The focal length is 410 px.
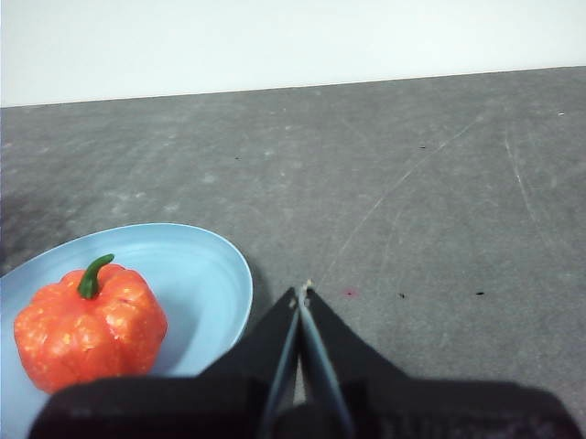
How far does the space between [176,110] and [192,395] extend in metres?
0.690

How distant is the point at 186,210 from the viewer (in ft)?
1.357

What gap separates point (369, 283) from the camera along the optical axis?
0.998ft

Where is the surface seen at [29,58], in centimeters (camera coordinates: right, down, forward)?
(-48.4, -28.7, 73.9)

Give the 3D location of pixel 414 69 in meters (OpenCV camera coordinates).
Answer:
(0.194, -0.255, 0.706)

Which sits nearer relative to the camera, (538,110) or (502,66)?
(538,110)

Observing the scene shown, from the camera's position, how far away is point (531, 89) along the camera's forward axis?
2.001 feet

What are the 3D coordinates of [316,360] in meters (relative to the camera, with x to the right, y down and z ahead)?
(0.004, 0.033, 0.095)

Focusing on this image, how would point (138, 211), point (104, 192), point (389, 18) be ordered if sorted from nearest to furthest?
point (138, 211) → point (104, 192) → point (389, 18)

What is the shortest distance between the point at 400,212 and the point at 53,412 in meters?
0.347

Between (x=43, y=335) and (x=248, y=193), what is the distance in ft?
0.808

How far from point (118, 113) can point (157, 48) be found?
13.3 centimetres

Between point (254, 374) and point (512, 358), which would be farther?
point (512, 358)

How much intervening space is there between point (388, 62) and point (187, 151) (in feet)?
1.259

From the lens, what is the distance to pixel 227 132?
58.0cm

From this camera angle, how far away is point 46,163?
1.783 ft

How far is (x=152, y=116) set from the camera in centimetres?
66.8

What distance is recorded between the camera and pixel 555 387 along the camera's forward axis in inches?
8.81

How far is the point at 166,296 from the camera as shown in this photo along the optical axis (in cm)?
30.9

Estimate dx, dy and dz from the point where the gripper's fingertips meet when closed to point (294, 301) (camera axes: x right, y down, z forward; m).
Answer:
(-0.002, -0.003, -0.019)

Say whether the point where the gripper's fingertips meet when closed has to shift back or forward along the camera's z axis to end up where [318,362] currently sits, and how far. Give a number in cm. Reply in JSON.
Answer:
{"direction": "back", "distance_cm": 4.1}

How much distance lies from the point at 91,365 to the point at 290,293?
147mm

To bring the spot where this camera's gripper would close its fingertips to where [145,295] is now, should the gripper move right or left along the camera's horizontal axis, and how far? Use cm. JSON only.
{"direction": "left", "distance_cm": 9.0}

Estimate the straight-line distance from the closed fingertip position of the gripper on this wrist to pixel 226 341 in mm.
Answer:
148

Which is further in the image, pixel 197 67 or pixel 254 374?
pixel 197 67

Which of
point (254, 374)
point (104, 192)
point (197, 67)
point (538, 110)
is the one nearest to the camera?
point (254, 374)

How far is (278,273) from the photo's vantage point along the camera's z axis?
322 millimetres
